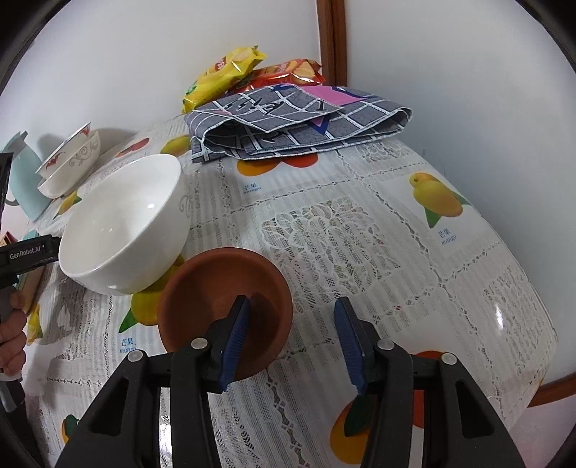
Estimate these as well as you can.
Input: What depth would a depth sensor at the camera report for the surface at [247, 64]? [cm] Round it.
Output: 28 cm.
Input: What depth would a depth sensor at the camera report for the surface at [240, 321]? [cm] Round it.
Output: 9 cm.
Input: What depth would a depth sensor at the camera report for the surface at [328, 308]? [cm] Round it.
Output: 13 cm.
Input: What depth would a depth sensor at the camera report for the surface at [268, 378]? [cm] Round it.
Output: 10 cm.
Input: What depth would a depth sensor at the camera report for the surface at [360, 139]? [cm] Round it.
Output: 22 cm.
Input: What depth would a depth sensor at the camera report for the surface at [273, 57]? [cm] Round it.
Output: 40 cm.
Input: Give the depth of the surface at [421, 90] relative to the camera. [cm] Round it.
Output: 27 cm.
